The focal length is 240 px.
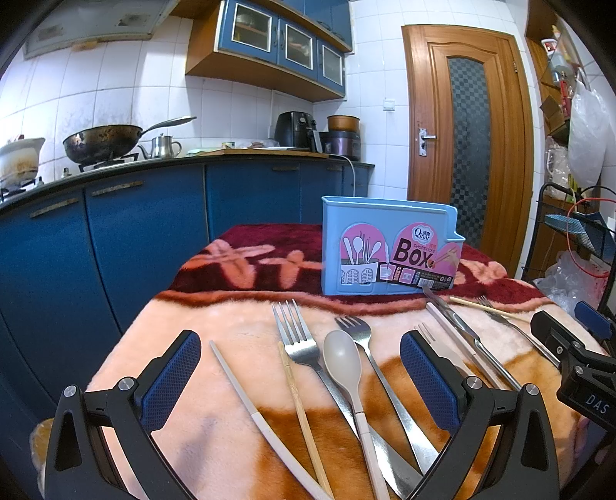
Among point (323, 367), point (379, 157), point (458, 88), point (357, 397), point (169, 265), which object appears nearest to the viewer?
point (357, 397)

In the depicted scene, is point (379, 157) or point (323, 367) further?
point (379, 157)

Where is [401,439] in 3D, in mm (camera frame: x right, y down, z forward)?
(60, 107, 106)

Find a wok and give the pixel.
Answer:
(104, 142)

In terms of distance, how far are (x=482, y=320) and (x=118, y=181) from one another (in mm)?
773

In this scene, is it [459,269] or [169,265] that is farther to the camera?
[169,265]

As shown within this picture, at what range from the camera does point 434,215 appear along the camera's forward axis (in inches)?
9.40

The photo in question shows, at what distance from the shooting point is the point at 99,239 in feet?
1.473

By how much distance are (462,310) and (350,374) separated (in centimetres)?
17.0

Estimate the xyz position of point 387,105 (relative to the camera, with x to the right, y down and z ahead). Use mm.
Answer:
(584, -1083, 1300)

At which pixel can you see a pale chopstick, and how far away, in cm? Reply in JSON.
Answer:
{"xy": [246, 400], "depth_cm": 13.7}

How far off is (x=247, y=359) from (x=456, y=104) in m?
1.644

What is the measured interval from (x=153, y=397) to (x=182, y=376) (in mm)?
26

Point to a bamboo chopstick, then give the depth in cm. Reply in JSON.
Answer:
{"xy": [300, 408], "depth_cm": 13.2}

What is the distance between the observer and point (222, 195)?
2.406 feet

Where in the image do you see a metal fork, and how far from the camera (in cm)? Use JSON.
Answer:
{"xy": [297, 339], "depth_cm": 19.5}

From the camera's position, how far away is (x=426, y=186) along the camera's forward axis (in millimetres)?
1281

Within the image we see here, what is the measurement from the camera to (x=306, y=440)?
0.359 ft

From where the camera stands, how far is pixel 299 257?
37.4 centimetres

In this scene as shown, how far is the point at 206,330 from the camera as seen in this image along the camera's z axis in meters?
0.203

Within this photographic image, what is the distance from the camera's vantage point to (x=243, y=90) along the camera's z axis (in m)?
1.129

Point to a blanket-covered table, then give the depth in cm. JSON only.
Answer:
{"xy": [216, 319], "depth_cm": 21.9}

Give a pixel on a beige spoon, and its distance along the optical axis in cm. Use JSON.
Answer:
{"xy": [343, 360], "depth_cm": 16.7}
